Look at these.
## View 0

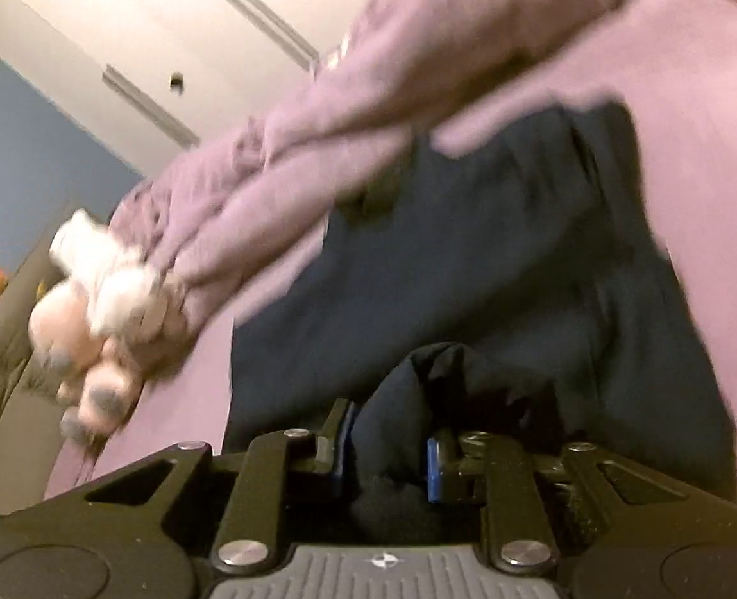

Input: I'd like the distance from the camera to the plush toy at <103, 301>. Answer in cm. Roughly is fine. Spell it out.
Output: ninety centimetres
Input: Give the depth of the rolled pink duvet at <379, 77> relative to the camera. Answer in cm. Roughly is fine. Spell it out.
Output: sixty-two centimetres
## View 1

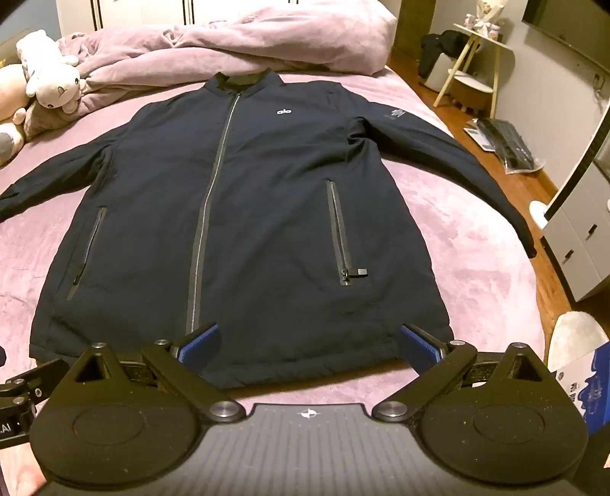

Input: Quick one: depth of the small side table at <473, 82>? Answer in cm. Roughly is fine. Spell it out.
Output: one hundred fifty-six centimetres
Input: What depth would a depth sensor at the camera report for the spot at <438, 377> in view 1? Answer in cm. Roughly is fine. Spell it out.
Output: seven centimetres
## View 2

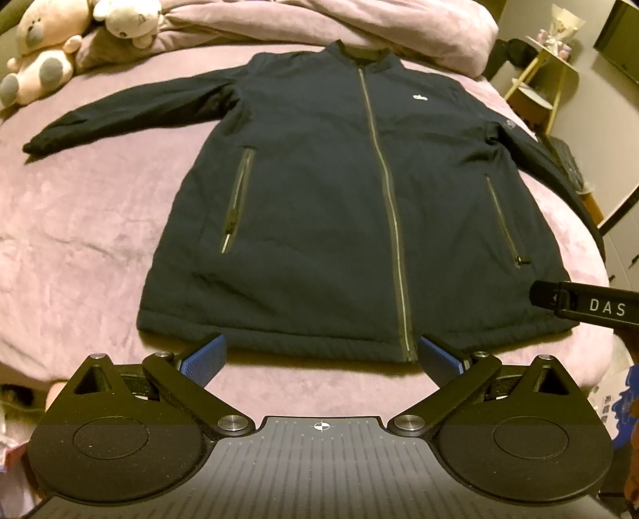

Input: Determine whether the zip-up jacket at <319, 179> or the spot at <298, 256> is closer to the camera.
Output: the spot at <298, 256>
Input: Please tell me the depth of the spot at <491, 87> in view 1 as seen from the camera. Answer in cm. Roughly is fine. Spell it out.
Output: one hundred fifty-four centimetres
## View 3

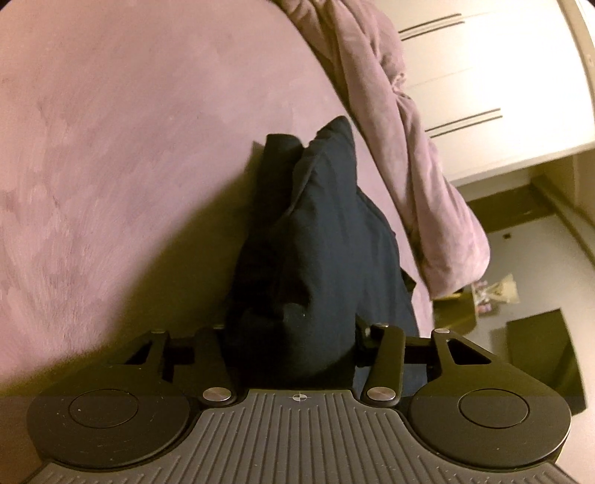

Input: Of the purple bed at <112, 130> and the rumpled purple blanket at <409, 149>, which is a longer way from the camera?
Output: the rumpled purple blanket
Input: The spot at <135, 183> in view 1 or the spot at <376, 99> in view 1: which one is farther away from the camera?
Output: the spot at <376, 99> in view 1
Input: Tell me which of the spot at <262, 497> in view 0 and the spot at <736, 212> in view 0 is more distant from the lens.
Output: the spot at <736, 212> in view 0
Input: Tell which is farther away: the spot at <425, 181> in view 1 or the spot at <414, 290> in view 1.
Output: the spot at <425, 181> in view 1
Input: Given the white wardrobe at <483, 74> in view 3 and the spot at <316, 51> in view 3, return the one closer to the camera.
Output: the spot at <316, 51> in view 3
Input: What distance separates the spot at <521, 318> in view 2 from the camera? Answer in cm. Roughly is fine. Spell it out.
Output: twenty-nine centimetres
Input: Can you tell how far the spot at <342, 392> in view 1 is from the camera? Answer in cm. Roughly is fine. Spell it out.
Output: twenty-six centimetres
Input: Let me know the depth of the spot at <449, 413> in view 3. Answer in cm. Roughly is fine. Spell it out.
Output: five centimetres
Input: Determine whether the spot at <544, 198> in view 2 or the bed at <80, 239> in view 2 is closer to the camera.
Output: the bed at <80, 239> in view 2
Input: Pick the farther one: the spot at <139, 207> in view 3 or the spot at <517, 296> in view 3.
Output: the spot at <517, 296> in view 3
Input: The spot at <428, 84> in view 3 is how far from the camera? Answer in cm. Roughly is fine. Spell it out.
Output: one hundred sixty-seven centimetres
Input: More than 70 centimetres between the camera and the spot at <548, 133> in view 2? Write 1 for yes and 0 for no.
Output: 1
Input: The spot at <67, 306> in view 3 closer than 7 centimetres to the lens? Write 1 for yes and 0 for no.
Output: 0
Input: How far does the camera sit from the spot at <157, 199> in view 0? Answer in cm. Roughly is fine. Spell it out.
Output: one hundred thirty-three centimetres
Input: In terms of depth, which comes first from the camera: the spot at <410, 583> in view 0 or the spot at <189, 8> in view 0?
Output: the spot at <410, 583> in view 0
